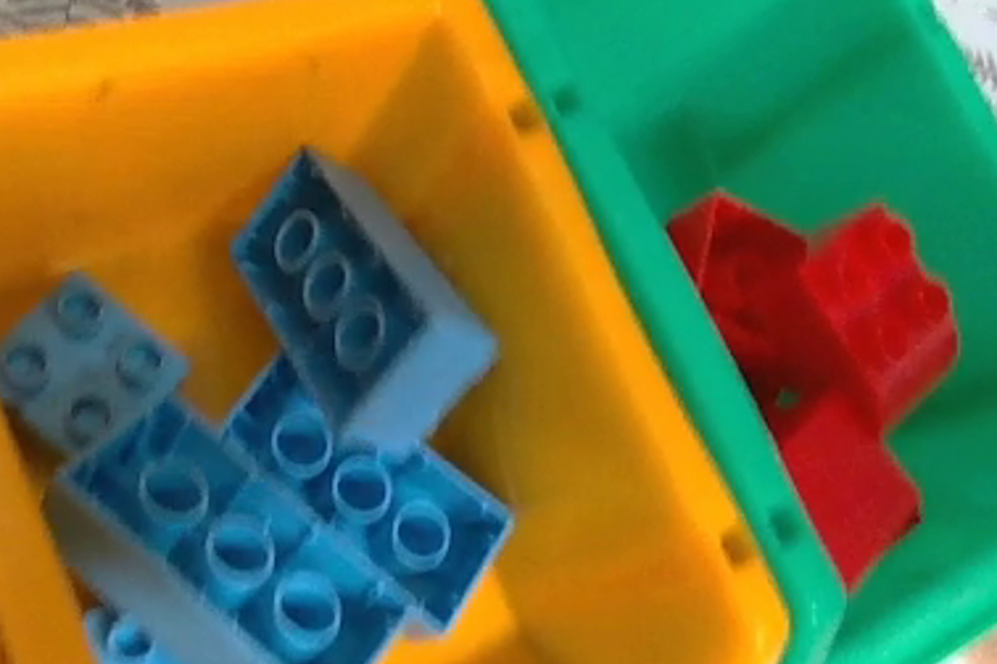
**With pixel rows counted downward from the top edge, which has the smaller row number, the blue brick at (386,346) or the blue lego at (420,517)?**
the blue brick

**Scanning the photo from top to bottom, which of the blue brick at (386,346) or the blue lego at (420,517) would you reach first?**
the blue brick

